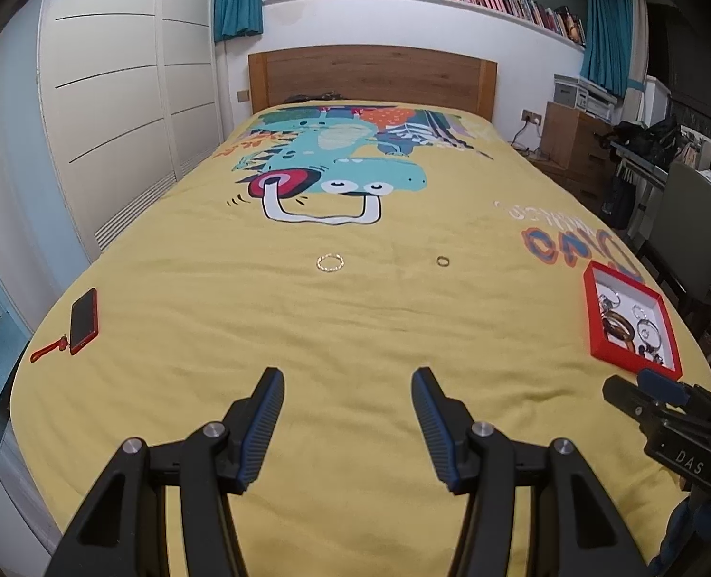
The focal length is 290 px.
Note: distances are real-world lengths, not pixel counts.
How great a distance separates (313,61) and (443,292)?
1.733m

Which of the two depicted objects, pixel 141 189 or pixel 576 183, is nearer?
pixel 141 189

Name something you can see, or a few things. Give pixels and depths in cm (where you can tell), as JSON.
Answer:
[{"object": "chair", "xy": [689, 233]}, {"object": "small gold ring", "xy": [442, 260]}, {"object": "yellow bedspread", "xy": [304, 337], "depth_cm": 33.4}, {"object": "wooden headboard", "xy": [371, 74], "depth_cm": 141.0}, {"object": "thin gold bracelet", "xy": [330, 263]}, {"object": "red case", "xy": [599, 347]}]

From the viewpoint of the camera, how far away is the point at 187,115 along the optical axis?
1206mm

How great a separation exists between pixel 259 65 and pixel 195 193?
1307 millimetres

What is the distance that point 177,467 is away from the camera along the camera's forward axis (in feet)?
0.193

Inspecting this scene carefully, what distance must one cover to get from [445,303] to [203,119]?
179.7cm

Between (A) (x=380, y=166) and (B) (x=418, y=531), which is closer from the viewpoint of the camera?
(B) (x=418, y=531)

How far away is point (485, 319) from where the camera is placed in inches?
13.81

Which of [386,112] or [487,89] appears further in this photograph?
[487,89]

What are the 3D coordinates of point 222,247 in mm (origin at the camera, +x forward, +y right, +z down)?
(479, -235, -74)

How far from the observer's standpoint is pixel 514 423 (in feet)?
0.802

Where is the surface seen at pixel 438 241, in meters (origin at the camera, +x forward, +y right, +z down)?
(0.474, 0.140, -0.079)

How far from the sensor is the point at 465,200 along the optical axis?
60.9 centimetres

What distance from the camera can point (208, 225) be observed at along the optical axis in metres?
0.548

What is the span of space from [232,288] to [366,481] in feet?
1.025

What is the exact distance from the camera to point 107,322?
355 mm

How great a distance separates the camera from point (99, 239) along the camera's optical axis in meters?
0.749
